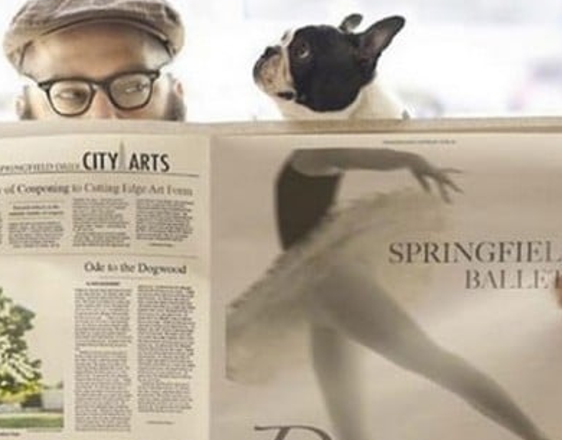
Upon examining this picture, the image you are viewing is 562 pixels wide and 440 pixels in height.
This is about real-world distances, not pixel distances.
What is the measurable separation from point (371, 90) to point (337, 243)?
201mm

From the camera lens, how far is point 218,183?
0.77m

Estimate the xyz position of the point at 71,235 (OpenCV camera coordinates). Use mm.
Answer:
(-148, 11, 769)

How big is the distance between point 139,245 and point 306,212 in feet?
0.39

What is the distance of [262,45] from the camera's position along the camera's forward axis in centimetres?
114

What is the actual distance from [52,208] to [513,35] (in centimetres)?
60

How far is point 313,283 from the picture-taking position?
0.78m

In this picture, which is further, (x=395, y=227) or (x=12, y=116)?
(x=12, y=116)

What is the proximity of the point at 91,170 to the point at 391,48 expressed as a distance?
1.60 feet

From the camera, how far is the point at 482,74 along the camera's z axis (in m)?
1.17

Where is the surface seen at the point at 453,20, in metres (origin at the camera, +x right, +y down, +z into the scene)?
(0.18, -0.21, 1.18)

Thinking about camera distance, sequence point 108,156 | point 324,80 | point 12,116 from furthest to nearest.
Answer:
point 12,116 → point 324,80 → point 108,156

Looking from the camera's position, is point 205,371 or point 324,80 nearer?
point 205,371

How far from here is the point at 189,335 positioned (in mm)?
780

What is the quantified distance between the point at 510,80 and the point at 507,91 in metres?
0.01

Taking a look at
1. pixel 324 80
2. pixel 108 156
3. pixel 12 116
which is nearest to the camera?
pixel 108 156

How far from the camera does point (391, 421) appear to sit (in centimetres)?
78

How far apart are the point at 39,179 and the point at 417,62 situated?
522mm

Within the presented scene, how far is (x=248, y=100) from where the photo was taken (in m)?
1.12

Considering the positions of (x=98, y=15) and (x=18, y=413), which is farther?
(x=98, y=15)

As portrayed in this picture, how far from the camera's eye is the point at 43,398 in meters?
0.78

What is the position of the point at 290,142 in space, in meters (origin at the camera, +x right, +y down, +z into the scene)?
(0.01, -0.05, 0.77)

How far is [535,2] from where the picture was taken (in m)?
1.18
